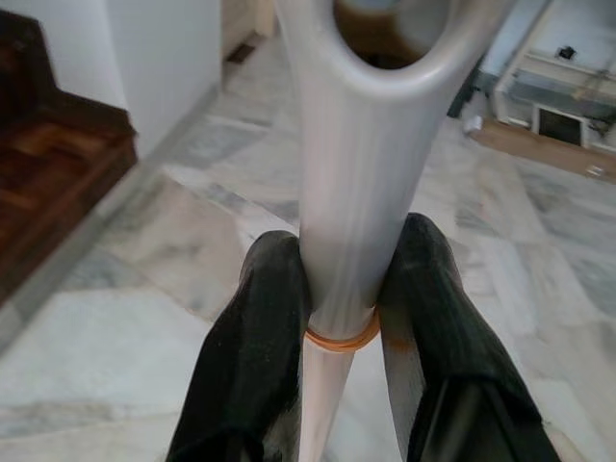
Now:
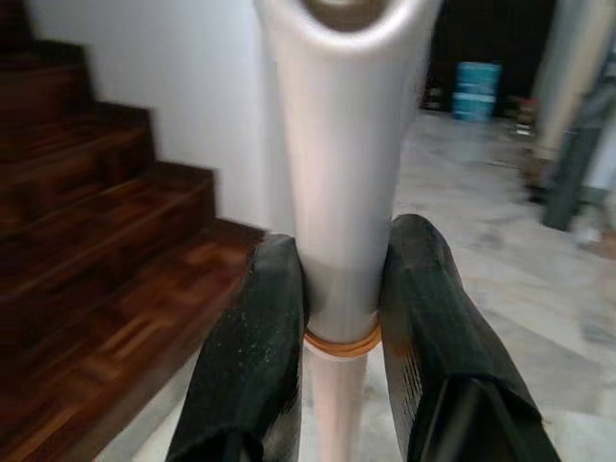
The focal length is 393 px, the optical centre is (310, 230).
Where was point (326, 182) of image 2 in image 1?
moved
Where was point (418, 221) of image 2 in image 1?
on the gripper
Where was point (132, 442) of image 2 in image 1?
out of view
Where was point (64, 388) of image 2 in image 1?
out of view
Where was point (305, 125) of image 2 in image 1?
moved
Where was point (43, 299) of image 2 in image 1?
out of view
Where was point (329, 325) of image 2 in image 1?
moved
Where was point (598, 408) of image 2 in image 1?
hidden
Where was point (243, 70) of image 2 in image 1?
out of view
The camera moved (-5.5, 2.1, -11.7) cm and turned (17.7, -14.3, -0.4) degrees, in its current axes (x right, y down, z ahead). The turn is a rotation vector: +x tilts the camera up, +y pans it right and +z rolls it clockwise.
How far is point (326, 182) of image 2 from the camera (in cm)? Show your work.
Match in image 1: it moved, so can't triangulate
Depth ≈ 7.1 cm
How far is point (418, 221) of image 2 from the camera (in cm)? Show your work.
Match in image 1: it moves with the camera, so can't triangulate
Depth ≈ 9.4 cm
